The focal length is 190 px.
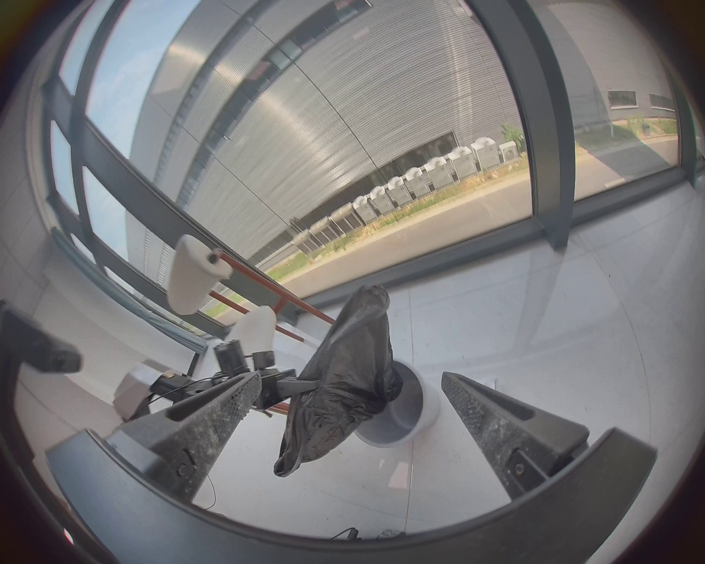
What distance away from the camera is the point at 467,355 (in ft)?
1.82

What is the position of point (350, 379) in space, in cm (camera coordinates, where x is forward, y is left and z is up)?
(28.4, 0.2, -15.3)

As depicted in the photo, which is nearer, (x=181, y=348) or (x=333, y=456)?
(x=333, y=456)

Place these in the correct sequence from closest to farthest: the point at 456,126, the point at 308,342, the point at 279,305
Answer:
1. the point at 456,126
2. the point at 279,305
3. the point at 308,342

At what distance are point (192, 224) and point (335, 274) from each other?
32.23 inches

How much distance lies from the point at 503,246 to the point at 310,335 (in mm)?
1067

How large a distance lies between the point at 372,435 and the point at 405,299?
0.57 meters

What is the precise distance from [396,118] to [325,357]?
64.2 centimetres

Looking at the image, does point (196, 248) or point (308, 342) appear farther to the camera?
point (308, 342)

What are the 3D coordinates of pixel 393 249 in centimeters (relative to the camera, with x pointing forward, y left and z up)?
(84.9, -18.7, 14.9)

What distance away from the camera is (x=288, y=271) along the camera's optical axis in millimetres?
1060

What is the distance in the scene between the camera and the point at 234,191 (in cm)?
69.1

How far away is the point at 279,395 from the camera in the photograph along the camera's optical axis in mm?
274

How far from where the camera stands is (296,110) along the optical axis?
44.5 centimetres

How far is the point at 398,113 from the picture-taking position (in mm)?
432

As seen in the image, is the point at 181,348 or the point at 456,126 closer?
the point at 456,126

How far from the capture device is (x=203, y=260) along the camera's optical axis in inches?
16.76

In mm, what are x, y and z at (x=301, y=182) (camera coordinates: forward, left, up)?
(642, 185, 370)

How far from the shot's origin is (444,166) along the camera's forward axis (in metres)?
0.54

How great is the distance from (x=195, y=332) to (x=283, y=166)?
2940 millimetres

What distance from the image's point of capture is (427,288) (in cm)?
79.4

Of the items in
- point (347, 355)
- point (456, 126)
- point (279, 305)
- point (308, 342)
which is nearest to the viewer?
point (347, 355)

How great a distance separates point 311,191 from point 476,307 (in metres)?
0.75
